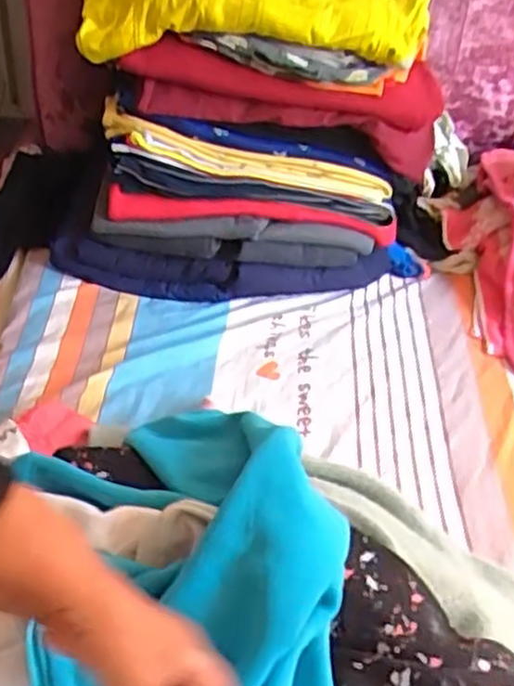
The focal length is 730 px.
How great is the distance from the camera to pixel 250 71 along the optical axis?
98.5 centimetres

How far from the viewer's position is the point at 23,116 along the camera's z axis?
144.3 centimetres

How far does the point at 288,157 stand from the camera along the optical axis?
3.437ft

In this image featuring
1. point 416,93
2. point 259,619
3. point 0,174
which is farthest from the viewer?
point 0,174

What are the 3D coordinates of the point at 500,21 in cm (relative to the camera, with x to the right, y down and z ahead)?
(42.1, -56.0, 129.2)

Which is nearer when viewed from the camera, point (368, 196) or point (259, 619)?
point (259, 619)

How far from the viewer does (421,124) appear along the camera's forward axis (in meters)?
1.089

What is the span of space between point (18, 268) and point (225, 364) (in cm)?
38.2

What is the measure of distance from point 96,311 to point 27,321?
0.328 ft

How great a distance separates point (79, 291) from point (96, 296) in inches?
1.17

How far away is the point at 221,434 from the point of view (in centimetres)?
76.7

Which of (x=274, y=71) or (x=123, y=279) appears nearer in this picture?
(x=274, y=71)

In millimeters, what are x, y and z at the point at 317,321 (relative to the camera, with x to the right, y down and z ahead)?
(89, -32, 1098)

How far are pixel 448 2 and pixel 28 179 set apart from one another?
79.1 centimetres

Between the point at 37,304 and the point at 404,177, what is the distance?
58.2cm

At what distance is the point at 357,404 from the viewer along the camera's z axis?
0.992 m

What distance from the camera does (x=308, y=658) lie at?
1.802 ft

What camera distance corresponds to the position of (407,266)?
119.2 cm

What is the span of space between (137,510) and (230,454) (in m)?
0.139

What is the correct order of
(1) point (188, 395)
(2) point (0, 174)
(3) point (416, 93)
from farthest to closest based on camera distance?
(2) point (0, 174), (3) point (416, 93), (1) point (188, 395)

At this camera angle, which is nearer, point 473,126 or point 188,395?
point 188,395

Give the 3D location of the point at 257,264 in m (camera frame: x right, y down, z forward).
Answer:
(-0.001, -0.117, 1.075)

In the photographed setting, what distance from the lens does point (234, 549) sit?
554 mm
